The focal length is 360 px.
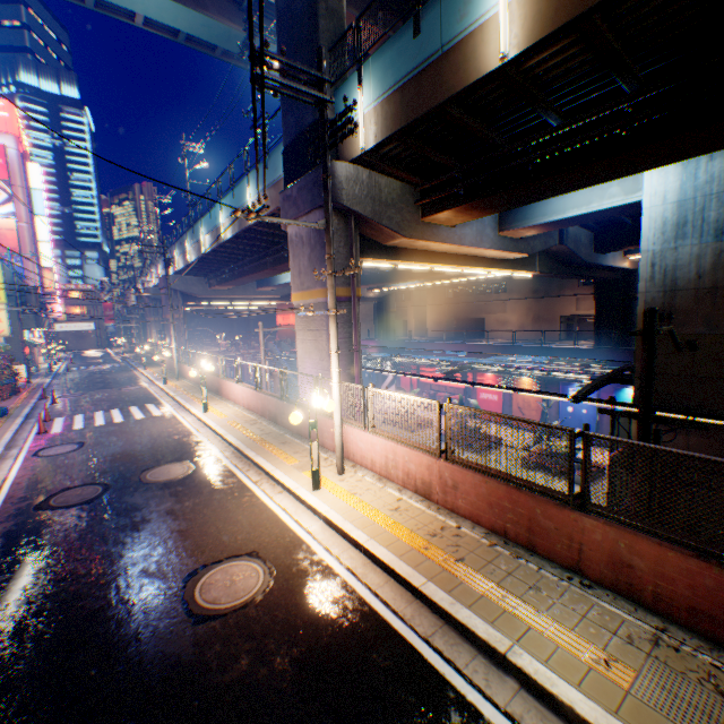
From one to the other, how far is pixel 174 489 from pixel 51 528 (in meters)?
2.42

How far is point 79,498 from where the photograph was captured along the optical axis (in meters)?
9.02

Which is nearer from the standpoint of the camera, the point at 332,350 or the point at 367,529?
the point at 367,529

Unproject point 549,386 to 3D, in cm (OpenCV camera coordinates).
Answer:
(1478, 192, 2858)

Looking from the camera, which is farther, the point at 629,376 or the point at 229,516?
the point at 629,376

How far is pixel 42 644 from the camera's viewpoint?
4871mm

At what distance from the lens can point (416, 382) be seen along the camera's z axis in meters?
40.1

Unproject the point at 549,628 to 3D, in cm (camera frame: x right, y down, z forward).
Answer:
(236, 335, 455)

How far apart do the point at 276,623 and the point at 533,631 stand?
11.1ft

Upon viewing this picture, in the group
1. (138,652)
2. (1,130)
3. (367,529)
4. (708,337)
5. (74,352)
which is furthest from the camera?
(74,352)

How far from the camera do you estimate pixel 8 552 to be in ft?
22.7

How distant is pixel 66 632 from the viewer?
5035 millimetres

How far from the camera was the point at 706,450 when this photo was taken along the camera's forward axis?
12531mm

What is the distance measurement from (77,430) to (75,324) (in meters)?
71.8

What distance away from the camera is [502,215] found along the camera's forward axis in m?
17.6

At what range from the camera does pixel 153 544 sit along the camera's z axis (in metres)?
6.99

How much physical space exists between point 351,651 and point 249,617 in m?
1.59

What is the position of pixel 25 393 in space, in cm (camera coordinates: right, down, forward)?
(-2173, 201, 2338)

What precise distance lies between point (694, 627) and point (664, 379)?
1163 cm

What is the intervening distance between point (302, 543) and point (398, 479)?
8.75ft

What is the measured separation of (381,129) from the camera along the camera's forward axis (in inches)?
435

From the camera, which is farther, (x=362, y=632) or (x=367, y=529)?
(x=367, y=529)

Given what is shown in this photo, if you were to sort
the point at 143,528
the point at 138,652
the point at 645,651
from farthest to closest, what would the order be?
the point at 143,528 → the point at 138,652 → the point at 645,651
